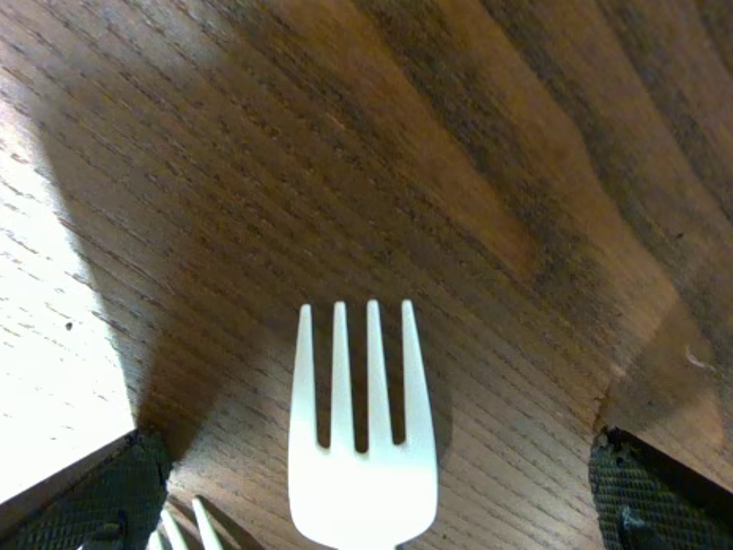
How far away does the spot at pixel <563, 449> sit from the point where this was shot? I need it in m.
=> Roughly 0.099 meters.
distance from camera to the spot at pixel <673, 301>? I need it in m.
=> Roughly 0.081 meters.
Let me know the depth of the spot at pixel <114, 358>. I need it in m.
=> Roughly 0.085 meters.
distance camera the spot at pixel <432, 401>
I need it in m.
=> Roughly 0.092 meters.
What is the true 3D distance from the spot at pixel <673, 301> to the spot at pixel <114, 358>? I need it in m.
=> Roughly 0.092 meters.
